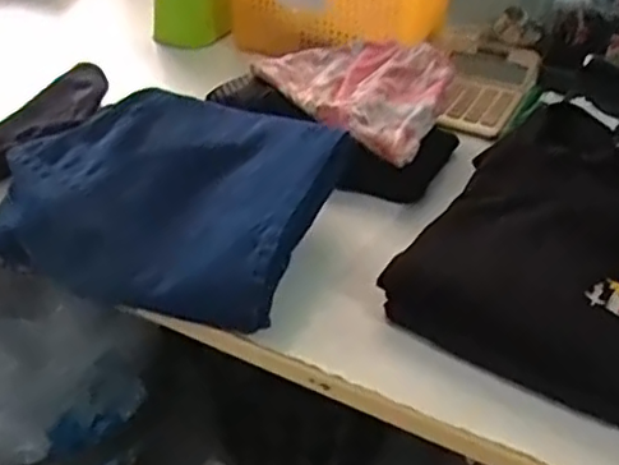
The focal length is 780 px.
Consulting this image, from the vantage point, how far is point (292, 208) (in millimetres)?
571

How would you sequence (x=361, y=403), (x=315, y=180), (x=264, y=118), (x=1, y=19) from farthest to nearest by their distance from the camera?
(x=1, y=19), (x=264, y=118), (x=315, y=180), (x=361, y=403)

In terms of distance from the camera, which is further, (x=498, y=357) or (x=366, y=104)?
(x=366, y=104)

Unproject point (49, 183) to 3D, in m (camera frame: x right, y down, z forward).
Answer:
(-0.198, -0.037, 0.585)

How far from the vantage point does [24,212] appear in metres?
0.567

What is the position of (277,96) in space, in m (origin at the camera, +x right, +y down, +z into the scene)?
(-0.030, -0.129, 0.737)

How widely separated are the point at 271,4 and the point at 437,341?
52.2 centimetres

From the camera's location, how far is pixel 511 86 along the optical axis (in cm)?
89.6

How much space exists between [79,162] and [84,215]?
0.173 feet

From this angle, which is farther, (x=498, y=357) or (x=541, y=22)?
(x=541, y=22)

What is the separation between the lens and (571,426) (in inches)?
19.83

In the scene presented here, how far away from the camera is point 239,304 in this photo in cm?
53.5

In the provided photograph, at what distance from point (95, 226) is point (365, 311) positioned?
0.693ft

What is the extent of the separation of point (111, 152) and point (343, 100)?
23.1 centimetres

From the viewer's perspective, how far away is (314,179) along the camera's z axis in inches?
23.39

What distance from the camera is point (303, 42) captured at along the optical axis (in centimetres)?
92.9

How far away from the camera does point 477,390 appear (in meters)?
0.520

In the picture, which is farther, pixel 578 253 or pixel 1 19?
pixel 1 19

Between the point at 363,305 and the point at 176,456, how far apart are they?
2.385 ft

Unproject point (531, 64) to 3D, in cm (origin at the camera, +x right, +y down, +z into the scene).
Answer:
(25.3, -19.2, 89.4)

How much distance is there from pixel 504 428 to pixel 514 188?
0.228m

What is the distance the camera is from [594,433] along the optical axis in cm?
50.2

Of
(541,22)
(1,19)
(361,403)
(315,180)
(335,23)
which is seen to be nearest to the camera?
(361,403)
